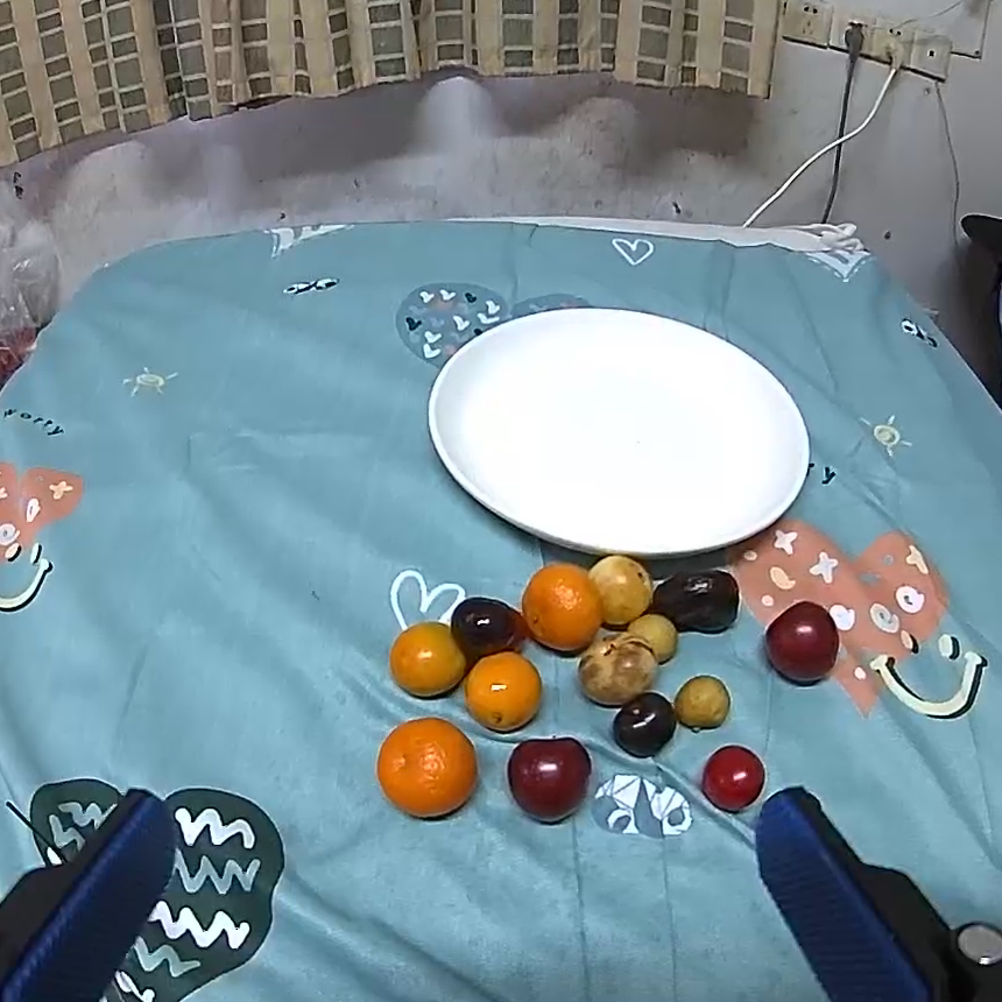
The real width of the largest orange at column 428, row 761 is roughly 4.5 cm.
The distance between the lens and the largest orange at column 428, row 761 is 31.5 cm.
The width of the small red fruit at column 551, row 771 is 3.7 cm.
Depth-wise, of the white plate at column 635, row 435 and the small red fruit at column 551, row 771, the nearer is the small red fruit.
